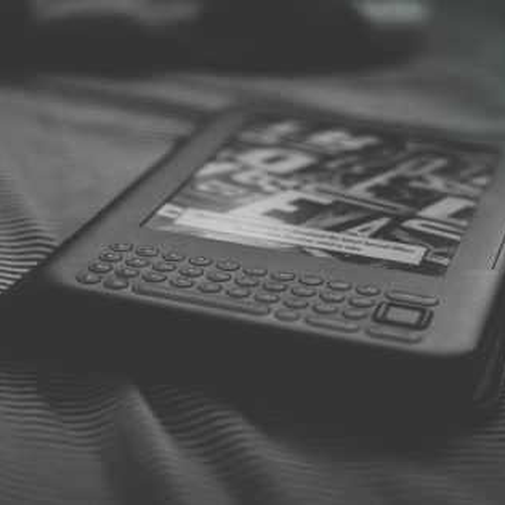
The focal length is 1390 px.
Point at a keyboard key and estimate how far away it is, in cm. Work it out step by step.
Location: (202, 300)
Edge pixels: (135, 287), (270, 311)
Size in the image = sqrt((270 - 135)^2 + (311 - 287)^2) = 137 px
True size: about 3.5 cm
Distance = focal length * true size / size in the image = 1390 * 3.5 / 137 = 35.5 cm
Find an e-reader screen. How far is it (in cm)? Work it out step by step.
Location: (335, 193)
Edge pixels: (175, 193), (480, 196)
Size in the image = sqrt((480 - 175)^2 + (196 - 193)^2) = 305 px
True size: about 9.5 cm
Distance = focal length * true size / size in the image = 1390 * 9.5 / 305 = 43.3 cm
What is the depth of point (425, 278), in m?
0.374
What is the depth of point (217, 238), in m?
0.398
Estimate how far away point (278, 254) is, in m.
0.386
